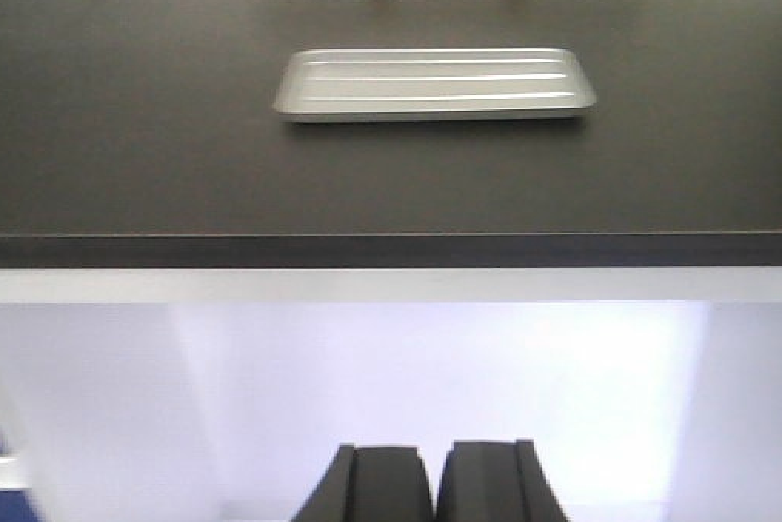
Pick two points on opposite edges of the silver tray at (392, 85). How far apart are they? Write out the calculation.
Physical size ~ 24.7 cm
Endpoints: (280, 86), (588, 84)
Size in the image = sqrt((588 - 280)**2 + (86 - 84)**2) = 308 px
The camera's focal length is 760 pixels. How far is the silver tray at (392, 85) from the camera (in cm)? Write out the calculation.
Depth = focal length * physical size / size in the image = 760 * 24.7 / 308 = 60.9 cm
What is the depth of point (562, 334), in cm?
91.3
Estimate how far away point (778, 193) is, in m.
0.46
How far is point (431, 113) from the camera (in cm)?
54.9
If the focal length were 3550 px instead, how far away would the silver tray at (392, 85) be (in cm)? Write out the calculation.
Depth = focal length * physical size / size in the image = 3550 * 24.7 / 308 = 284.7 cm
